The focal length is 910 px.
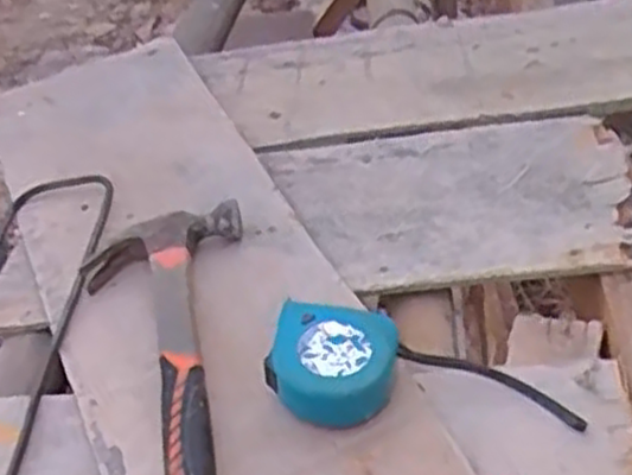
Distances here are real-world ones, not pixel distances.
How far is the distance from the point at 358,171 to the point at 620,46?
1.039 ft

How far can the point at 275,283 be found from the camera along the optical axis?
2.240ft

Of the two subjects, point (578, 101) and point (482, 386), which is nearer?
point (482, 386)

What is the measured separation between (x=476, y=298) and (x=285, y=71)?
0.410 meters

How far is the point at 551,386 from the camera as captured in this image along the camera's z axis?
0.588 metres

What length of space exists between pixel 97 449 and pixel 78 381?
6.8 cm

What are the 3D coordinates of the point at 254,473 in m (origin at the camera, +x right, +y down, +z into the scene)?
(-0.037, 0.143, 0.546)

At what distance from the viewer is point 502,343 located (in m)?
0.649

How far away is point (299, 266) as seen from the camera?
0.706 meters

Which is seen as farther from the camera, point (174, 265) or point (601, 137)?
point (601, 137)

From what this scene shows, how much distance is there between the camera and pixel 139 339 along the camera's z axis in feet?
2.103

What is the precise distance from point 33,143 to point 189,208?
21.9cm

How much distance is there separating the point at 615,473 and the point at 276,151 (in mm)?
443

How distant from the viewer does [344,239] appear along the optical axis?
733mm

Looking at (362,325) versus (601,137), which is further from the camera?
(601,137)

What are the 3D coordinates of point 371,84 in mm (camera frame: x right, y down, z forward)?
(57, -154, 946)

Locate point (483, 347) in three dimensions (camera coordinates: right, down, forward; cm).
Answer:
(11.9, 7.8, 64.7)

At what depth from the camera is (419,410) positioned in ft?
1.855

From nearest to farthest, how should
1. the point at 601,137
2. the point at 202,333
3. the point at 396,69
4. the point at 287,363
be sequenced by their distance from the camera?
the point at 287,363 < the point at 202,333 < the point at 601,137 < the point at 396,69

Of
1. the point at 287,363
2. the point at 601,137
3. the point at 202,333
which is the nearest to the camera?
the point at 287,363

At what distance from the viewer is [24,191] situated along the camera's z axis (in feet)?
2.705

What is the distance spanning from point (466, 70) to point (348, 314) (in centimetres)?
42.6

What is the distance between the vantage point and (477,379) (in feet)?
1.950
